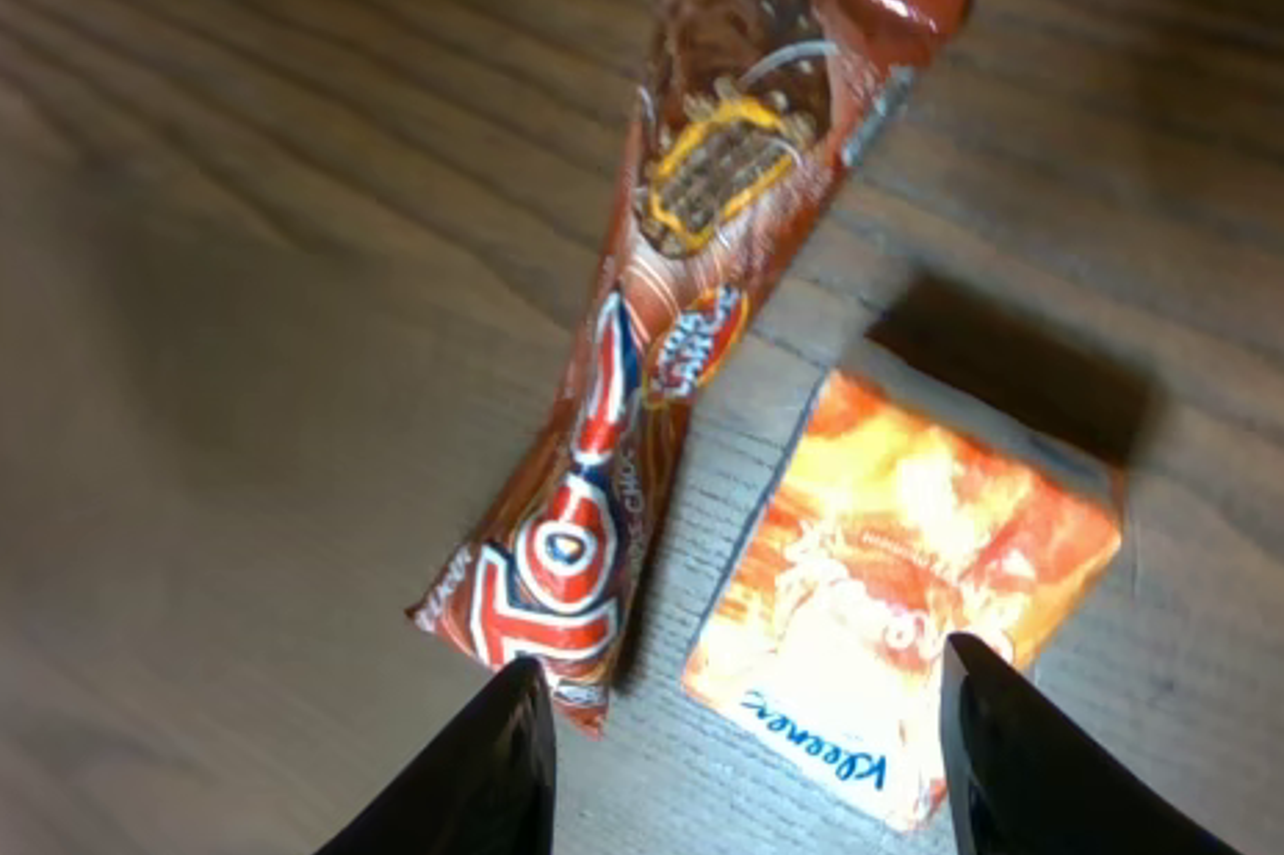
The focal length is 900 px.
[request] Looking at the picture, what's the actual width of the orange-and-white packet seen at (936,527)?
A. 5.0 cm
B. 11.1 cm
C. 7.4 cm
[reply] A. 5.0 cm
